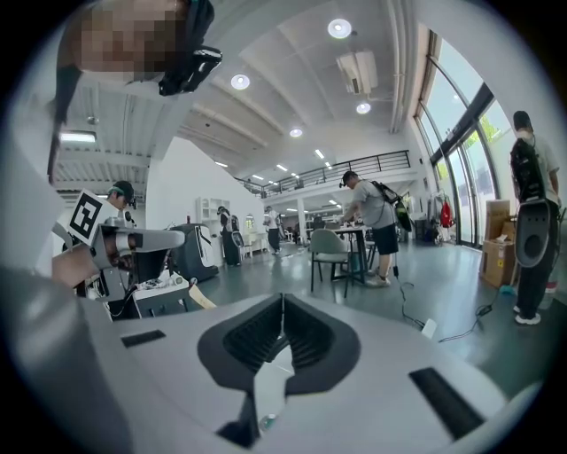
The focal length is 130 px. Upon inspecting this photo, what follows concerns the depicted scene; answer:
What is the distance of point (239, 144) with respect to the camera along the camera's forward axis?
6736mm

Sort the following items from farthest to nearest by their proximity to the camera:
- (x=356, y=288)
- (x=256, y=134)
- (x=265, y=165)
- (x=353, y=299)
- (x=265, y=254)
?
1. (x=265, y=165)
2. (x=256, y=134)
3. (x=265, y=254)
4. (x=356, y=288)
5. (x=353, y=299)

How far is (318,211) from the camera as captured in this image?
24.407 ft

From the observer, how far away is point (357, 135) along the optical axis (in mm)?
5211

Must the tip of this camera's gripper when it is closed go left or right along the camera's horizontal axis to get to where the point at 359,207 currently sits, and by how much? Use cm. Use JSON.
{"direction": "right", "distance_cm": 90.6}

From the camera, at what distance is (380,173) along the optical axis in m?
4.715

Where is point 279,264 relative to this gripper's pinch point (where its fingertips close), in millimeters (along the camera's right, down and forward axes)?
(-153, 812, 2973)

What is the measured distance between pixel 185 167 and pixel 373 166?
7000mm

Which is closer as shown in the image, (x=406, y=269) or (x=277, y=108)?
(x=406, y=269)

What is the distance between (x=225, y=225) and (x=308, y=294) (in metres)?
2.542

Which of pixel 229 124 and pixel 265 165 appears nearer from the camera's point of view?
pixel 229 124

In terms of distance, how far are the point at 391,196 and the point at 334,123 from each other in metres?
6.525

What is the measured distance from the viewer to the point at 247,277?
2.353 meters

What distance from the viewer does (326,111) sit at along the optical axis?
492.0 cm

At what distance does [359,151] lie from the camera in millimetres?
5277

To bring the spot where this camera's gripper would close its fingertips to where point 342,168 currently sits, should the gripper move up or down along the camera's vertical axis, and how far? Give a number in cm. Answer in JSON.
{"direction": "up", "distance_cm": 285.5}

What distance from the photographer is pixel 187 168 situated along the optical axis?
2938 millimetres

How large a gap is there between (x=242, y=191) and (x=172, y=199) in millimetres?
2404

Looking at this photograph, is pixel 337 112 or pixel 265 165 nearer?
pixel 337 112

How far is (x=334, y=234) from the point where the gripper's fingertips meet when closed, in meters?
1.313

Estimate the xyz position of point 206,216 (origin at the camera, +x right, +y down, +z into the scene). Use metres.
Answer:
(-2.155, -0.307, 3.296)

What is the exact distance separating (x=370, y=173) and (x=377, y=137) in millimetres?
1945

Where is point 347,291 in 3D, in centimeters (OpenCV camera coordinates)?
(76.3, 78.5, 148.1)

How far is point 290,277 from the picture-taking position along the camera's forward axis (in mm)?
2228

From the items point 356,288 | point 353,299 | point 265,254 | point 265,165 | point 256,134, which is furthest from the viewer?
point 265,165

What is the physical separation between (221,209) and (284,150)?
19.623 ft

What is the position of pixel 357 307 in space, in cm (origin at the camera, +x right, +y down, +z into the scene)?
(70.8, 78.8, 112.0)
